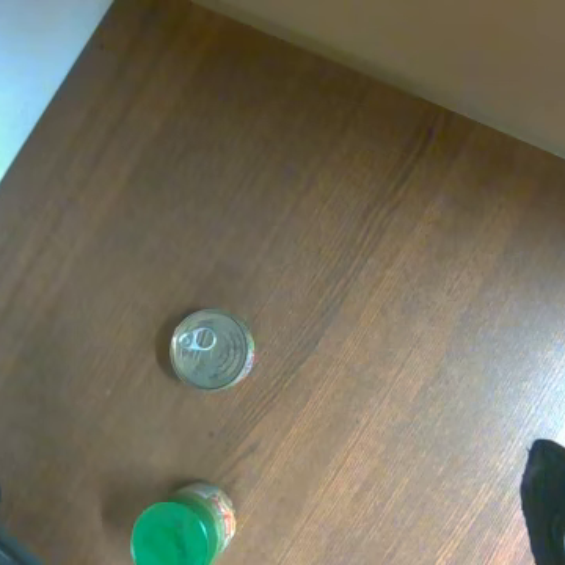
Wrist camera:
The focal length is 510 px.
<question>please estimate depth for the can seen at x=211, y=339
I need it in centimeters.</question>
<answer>47.6 cm</answer>
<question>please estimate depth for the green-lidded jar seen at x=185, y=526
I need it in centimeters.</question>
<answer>39.9 cm</answer>
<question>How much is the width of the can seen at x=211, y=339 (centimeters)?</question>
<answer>7.9 cm</answer>
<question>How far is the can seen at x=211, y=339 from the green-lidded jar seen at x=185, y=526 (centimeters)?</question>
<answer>15.9 cm</answer>
